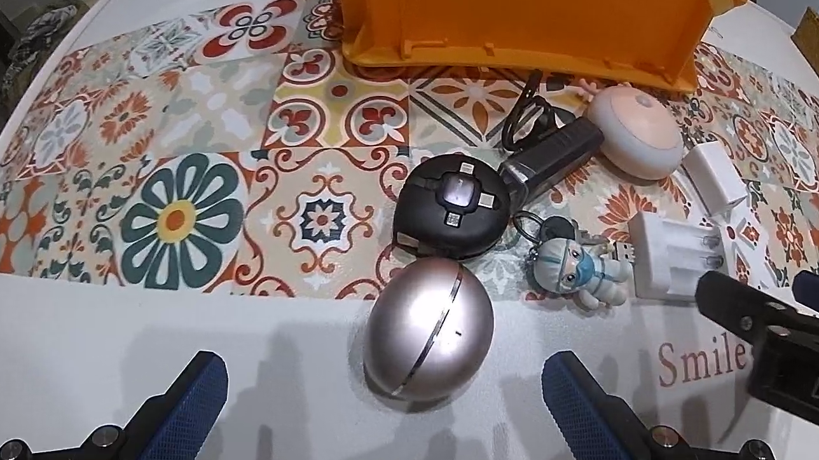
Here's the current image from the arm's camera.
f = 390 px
Question: I'm wondering whether the silver egg is less wide than 3 cm. Answer yes or no.
Answer: No

Question: Tell me the distance from the viewpoint to the silver egg.
Answer: The depth is 15.3 cm.

